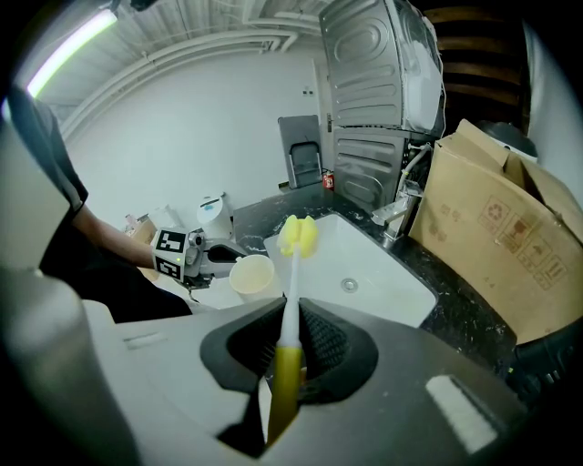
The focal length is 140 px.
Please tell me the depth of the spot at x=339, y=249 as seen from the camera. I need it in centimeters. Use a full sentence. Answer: The spot at x=339, y=249 lies at roughly 50.6 centimeters from the camera.
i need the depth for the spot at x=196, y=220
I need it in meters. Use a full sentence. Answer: In camera coordinates, the spot at x=196, y=220 has a depth of 1.909 meters.
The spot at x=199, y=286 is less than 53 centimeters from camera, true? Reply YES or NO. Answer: YES
